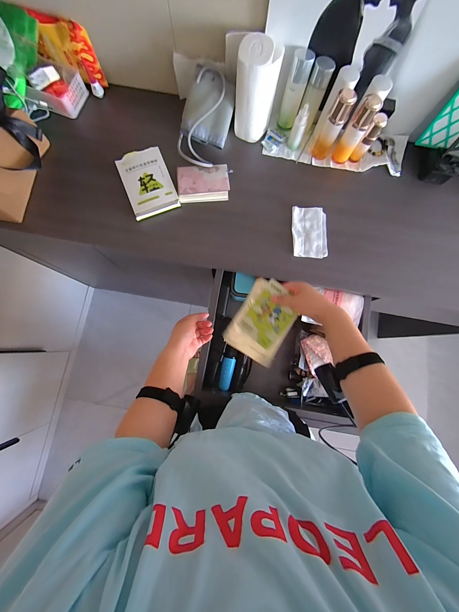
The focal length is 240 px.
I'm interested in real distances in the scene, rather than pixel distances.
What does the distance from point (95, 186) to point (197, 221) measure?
1.228 ft

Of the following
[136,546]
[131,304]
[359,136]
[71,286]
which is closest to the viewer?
[136,546]

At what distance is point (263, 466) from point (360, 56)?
809 mm

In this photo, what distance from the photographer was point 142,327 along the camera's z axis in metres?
1.526

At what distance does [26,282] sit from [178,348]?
785 millimetres

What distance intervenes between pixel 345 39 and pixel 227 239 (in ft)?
1.577

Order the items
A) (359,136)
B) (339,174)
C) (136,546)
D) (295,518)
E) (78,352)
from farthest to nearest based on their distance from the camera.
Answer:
(78,352)
(339,174)
(359,136)
(295,518)
(136,546)

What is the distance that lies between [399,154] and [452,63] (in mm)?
186

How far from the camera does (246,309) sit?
1.791 feet

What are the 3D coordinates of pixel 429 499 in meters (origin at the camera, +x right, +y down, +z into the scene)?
(0.192, 0.185, 0.234)

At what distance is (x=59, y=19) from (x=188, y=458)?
0.945 meters

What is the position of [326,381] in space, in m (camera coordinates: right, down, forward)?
(0.179, 0.138, 0.450)

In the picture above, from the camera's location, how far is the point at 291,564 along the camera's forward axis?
0.183m

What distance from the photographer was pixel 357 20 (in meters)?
0.482

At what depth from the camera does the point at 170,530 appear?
0.205m

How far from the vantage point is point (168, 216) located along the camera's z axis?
63.9 cm

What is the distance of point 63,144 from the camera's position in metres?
0.695

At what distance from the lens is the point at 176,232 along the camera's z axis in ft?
2.127

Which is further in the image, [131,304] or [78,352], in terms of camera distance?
[131,304]

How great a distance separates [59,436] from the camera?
125.8 centimetres

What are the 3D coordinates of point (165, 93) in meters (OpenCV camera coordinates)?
(-0.188, -0.628, 0.721)

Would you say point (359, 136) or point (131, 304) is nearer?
point (359, 136)

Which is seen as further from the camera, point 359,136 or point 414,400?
point 414,400
